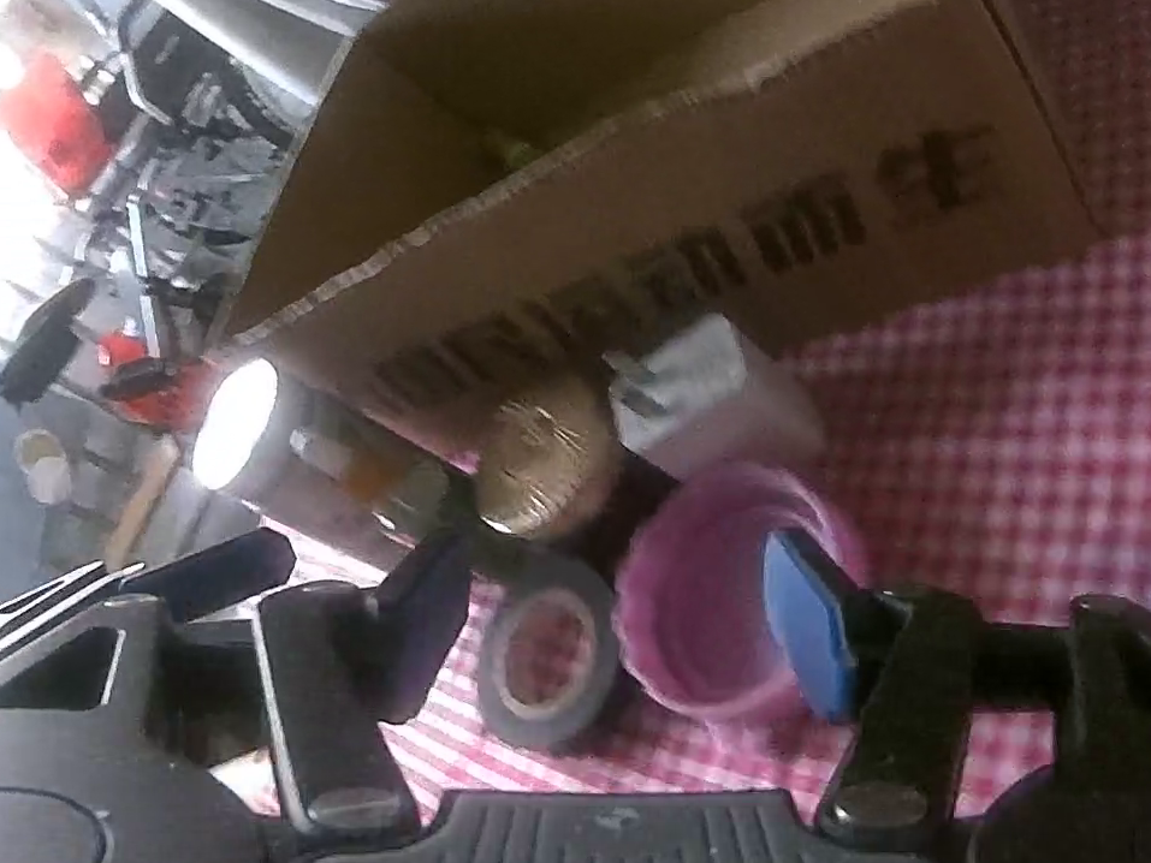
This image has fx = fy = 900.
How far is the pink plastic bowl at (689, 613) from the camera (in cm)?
24.4
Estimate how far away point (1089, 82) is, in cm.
25.7
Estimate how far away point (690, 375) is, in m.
0.24
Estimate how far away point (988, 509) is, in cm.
21.5
